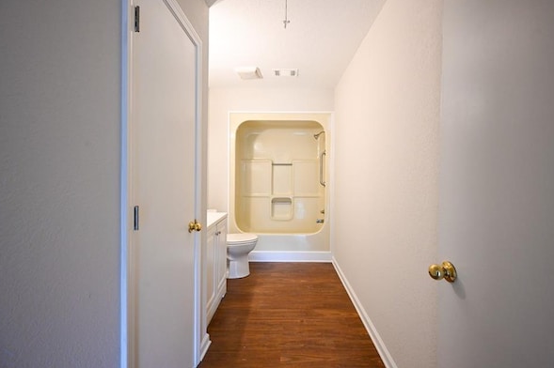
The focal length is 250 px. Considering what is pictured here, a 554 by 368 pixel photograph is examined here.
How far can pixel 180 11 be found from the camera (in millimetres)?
1244

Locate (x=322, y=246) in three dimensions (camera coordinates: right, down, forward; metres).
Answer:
(0.65, 0.88, 3.54)

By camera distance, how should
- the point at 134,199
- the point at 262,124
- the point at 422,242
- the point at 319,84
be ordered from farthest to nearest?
the point at 262,124, the point at 319,84, the point at 422,242, the point at 134,199

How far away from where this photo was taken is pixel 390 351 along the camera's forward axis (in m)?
1.48

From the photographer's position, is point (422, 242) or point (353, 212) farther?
point (353, 212)

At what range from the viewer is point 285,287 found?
8.78ft

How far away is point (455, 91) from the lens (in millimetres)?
682

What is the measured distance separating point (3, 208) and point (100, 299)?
39 centimetres

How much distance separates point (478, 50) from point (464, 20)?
0.13 m

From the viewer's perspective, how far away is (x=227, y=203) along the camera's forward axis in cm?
354

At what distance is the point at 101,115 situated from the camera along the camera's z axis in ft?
2.52

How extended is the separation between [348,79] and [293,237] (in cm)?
217

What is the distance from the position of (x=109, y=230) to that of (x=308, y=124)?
3684mm

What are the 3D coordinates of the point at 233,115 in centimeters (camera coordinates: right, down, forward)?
(-60, -97, 353)

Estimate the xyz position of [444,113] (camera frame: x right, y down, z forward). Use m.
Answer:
(0.52, -0.22, 0.75)

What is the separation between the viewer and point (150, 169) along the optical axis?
1018 mm

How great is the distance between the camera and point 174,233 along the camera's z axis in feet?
4.12

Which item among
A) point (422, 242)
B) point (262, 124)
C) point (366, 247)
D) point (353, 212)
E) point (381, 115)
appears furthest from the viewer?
point (262, 124)

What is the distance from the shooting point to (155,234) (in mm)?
1074

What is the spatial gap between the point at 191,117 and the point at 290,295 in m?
1.92

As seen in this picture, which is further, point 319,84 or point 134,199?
point 319,84

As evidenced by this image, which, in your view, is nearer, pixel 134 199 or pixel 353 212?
pixel 134 199

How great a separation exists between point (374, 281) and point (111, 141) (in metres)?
1.77
